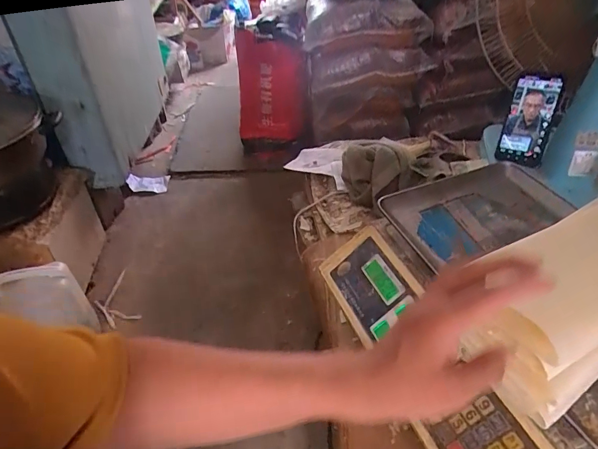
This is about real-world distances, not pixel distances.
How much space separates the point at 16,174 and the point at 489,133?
111.1 cm

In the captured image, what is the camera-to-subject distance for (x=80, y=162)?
117.0cm

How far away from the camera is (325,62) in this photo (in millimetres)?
1499

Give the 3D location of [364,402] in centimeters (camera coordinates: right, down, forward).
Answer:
(4.4, 11.9, 26.8)

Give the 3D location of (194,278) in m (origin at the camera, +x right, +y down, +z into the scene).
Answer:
(-0.330, 0.172, 1.263)

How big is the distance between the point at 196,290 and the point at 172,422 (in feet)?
3.243

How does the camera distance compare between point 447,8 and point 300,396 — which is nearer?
point 300,396

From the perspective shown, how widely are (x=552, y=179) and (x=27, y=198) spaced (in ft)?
3.801

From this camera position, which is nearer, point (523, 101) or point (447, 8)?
point (523, 101)

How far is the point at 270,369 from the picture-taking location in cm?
28.6

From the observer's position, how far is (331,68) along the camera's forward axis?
60.94 inches

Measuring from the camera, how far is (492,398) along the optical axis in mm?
368

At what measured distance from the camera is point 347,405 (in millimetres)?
271

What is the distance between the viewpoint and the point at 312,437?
837 millimetres

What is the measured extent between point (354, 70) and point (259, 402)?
4.816ft

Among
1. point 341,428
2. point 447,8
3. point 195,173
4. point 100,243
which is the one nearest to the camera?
point 341,428

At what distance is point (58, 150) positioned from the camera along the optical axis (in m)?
1.149

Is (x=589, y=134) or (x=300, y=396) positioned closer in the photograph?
(x=300, y=396)

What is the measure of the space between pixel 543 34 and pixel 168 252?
1176 millimetres

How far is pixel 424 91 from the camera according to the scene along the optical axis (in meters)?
1.520

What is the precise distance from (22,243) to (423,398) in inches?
39.03

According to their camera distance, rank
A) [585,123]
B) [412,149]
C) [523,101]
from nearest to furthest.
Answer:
[585,123] → [523,101] → [412,149]

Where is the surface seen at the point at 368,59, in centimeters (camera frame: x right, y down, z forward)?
(25.8, -60.9, 147.4)
